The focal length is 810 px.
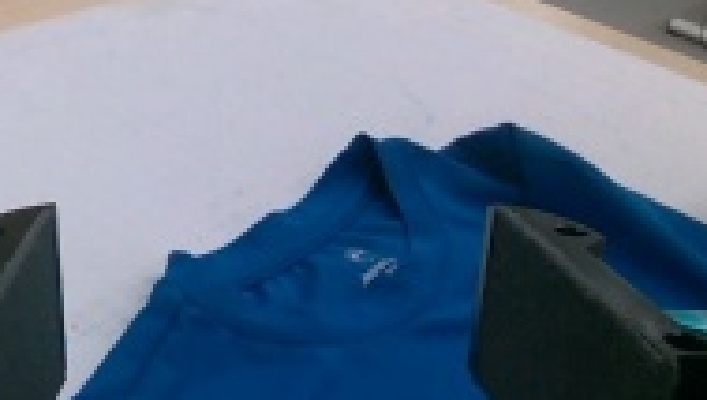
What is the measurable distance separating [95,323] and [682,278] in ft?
0.79

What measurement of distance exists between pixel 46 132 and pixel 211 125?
0.08 metres

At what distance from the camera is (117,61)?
418 mm

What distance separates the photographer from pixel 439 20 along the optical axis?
22.47 inches

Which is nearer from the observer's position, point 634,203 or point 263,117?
point 634,203

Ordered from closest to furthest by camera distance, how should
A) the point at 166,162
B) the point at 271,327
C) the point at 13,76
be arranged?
the point at 271,327 → the point at 166,162 → the point at 13,76

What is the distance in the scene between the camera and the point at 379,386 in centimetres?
26.4

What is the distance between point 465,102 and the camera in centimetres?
46.8

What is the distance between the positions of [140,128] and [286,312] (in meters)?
0.14

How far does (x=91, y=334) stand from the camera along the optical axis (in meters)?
0.25

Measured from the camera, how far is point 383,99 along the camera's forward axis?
0.45 metres

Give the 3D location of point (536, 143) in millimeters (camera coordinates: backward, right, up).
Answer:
(-386, 79, 24)

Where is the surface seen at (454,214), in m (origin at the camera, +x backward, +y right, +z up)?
(-0.358, 0.041, -0.007)

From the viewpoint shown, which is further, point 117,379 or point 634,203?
point 634,203

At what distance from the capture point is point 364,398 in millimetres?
258

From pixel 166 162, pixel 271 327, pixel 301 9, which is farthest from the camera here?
pixel 301 9

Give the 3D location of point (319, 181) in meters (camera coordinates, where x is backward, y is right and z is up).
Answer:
(-0.353, -0.016, 0.008)

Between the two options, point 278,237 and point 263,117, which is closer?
point 278,237

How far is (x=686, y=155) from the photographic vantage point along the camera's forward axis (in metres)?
0.47

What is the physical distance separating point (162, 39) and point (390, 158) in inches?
6.73

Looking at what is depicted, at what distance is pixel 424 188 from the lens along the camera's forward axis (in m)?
0.36

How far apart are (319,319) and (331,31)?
27.5cm

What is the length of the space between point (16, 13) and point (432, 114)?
239 millimetres
